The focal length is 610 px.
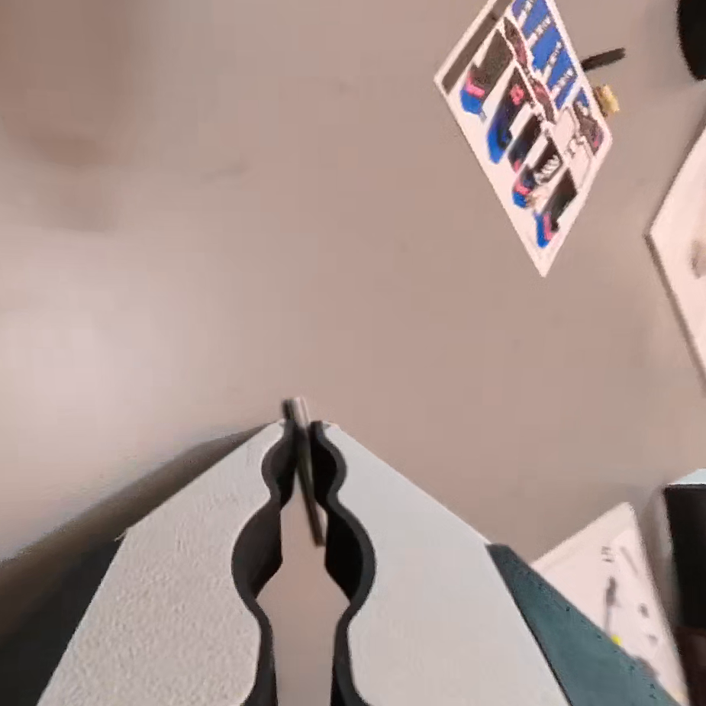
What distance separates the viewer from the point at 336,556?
3.95 inches

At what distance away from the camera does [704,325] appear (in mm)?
341

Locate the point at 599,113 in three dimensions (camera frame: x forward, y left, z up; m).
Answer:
(0.288, -0.098, 0.091)

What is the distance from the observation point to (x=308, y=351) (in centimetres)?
16.3

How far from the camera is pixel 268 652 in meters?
0.07

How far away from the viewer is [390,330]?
0.608ft

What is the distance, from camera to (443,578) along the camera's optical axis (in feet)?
0.28

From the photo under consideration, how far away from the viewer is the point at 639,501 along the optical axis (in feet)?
0.92

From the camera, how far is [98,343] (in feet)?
0.41

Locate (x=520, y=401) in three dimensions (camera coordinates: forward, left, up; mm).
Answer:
(225, -59, -21)

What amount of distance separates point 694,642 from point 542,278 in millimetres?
194

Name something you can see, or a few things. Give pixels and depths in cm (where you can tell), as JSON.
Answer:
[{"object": "thin dark grey rod", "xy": [307, 477]}, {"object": "sticker sheet", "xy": [523, 104], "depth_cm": 24.6}]

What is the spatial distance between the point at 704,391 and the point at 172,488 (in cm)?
30.4
